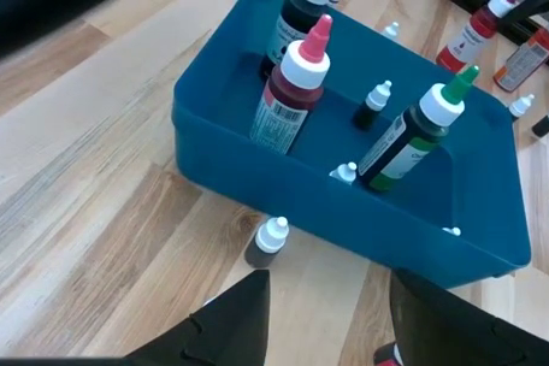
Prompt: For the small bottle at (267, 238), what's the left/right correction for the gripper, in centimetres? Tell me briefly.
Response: For the small bottle at (267, 238): 2.9 cm to the left.

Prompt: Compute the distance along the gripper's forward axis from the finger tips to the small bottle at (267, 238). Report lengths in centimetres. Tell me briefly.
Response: Estimated 12.2 cm.

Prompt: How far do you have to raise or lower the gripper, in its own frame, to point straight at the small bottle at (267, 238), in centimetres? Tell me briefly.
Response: Shift 3.6 cm down.

